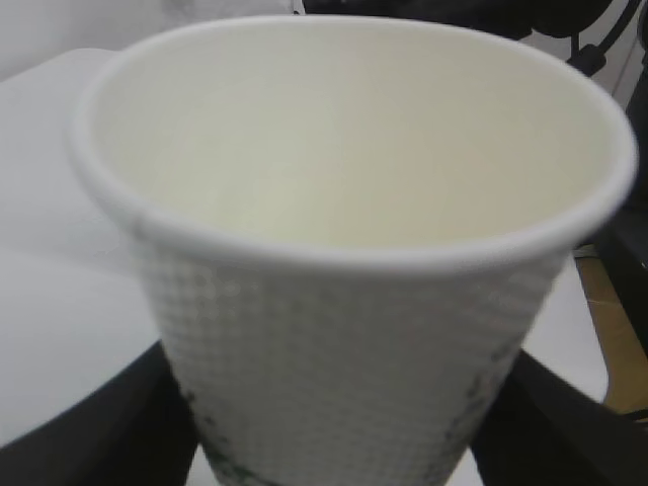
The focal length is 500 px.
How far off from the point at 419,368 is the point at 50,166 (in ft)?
1.420

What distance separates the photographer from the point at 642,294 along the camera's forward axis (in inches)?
13.31

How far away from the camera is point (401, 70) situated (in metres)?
0.109

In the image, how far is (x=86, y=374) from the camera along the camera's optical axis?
0.862 feet

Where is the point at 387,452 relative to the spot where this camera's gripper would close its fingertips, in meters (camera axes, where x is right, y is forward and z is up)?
(0.008, -0.041, -0.004)

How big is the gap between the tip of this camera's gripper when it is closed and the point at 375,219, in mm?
36

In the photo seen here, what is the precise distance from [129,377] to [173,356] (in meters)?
0.014

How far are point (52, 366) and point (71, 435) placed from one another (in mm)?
224

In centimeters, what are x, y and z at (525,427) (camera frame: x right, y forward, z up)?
(3.4, 8.4, -3.4)

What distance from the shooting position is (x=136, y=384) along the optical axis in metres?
0.089

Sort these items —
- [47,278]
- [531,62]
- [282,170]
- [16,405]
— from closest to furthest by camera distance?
[531,62], [282,170], [16,405], [47,278]

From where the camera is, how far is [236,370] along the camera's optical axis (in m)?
0.070

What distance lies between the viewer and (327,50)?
0.109m

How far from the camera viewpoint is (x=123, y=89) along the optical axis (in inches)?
3.25

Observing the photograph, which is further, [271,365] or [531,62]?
[531,62]

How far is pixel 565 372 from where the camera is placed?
0.287m

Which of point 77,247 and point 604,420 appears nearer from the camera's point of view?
point 604,420

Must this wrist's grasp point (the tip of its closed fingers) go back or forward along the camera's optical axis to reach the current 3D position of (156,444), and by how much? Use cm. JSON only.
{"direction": "back", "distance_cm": 3.2}

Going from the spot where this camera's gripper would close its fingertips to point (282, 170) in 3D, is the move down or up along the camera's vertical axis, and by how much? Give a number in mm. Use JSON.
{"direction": "up", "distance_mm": 45}

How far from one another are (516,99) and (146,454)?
3.63 inches

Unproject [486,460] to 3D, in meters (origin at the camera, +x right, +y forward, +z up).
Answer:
(0.033, 0.103, -0.048)

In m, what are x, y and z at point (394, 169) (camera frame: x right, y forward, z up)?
(0.017, 0.120, 0.014)

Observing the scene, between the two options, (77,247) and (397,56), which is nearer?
(397,56)

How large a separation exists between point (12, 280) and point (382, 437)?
309 millimetres

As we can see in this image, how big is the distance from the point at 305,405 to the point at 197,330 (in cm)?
1.9

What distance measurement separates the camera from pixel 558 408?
8.0 centimetres

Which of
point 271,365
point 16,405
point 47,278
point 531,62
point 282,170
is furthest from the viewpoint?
point 47,278
